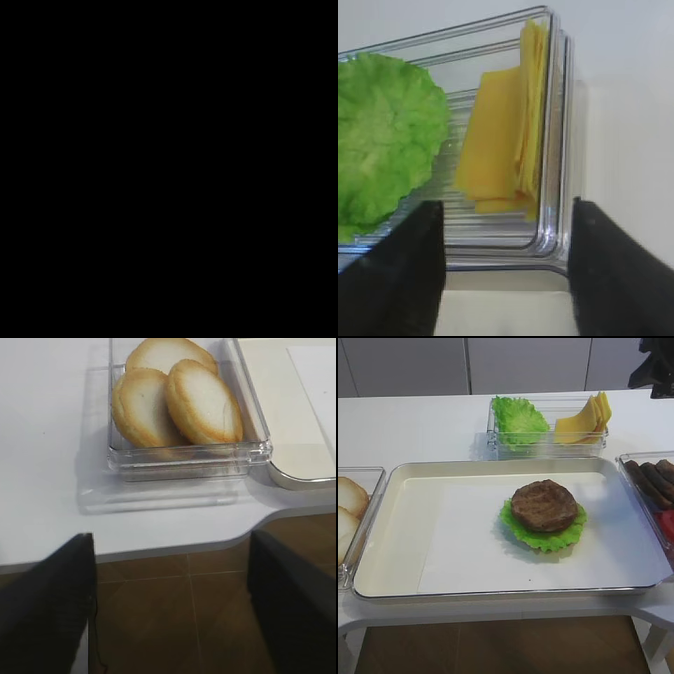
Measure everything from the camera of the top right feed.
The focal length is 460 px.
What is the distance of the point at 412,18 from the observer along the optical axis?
1.355 ft

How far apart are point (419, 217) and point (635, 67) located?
0.227 metres

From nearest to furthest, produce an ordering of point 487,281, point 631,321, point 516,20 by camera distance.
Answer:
point 631,321 < point 516,20 < point 487,281

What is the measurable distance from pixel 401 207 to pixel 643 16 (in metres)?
0.208

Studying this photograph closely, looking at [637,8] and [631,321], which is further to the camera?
[637,8]

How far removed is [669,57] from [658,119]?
0.143 feet

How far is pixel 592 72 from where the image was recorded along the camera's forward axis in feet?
1.007

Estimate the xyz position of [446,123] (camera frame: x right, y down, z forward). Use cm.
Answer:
(-4.0, -3.0, 30.4)

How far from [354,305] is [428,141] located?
0.778 feet

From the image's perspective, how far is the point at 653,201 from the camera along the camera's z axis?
0.854ft

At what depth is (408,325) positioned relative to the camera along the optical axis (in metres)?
0.088

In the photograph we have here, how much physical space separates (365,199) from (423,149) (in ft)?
0.166

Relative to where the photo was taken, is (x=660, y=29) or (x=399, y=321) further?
(x=660, y=29)

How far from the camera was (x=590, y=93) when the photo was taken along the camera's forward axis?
11.91 inches

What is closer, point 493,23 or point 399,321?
point 399,321

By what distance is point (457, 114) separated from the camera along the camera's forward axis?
31.9 centimetres

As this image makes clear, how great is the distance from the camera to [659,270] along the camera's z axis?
8.3 centimetres

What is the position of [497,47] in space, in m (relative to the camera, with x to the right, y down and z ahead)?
(-0.006, -0.076, 0.285)

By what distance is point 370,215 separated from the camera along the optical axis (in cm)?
29.9

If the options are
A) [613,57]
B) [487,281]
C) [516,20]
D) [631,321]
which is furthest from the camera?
[613,57]

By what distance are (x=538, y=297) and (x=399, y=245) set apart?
7.48 inches

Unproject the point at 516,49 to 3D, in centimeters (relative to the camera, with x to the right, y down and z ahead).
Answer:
(0.7, -7.5, 28.5)

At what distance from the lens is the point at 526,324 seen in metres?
0.267
